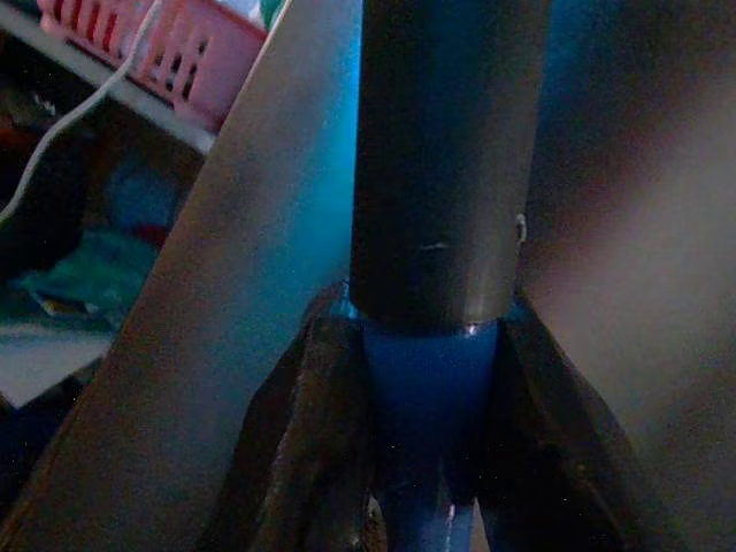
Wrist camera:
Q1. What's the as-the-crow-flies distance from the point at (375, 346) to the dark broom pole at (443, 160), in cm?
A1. Approximately 2.8 cm

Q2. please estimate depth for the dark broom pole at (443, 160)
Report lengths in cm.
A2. Approximately 5.7 cm

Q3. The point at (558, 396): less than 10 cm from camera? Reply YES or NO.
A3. YES

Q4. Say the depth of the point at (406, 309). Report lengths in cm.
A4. Approximately 6.2 cm

